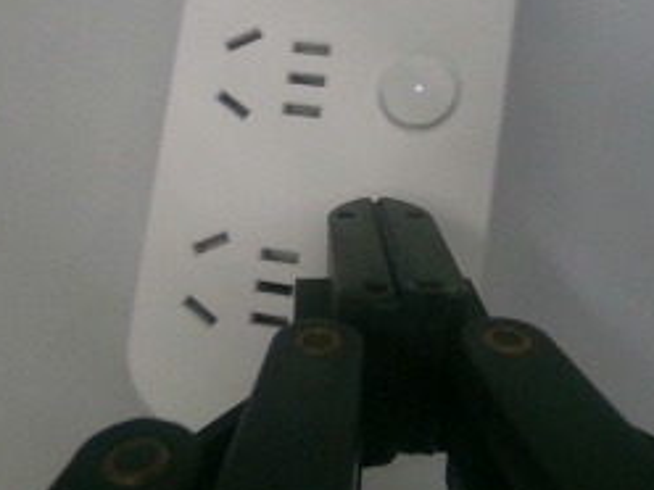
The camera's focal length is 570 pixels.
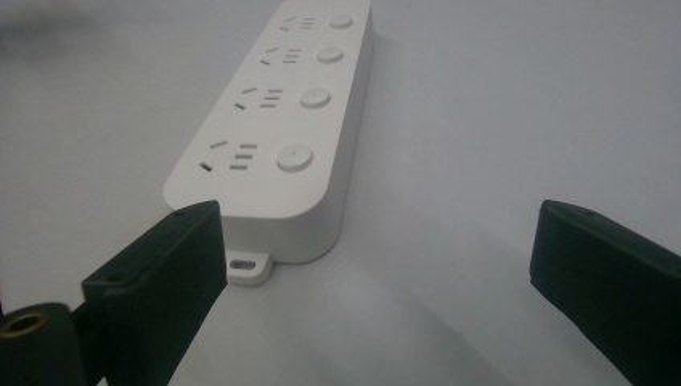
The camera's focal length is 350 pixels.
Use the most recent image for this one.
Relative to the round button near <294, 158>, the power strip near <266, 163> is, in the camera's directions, 0.012 metres left, 0.002 metres down and 0.003 metres forward.
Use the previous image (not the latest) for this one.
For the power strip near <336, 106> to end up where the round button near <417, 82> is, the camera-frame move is 0.015 metres right, 0.004 metres up and 0.003 metres back.
